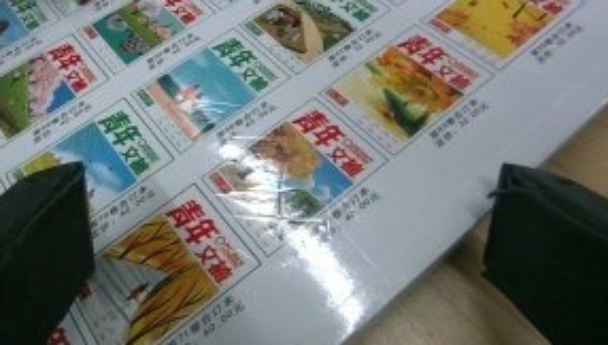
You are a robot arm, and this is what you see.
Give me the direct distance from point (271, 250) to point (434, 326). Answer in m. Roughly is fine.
0.04 meters
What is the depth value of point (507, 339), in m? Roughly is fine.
0.11 meters
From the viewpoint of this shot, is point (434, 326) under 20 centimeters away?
Yes
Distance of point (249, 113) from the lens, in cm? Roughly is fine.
11 centimeters
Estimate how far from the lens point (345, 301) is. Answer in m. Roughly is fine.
0.08 meters
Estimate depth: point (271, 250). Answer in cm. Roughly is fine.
10 centimeters
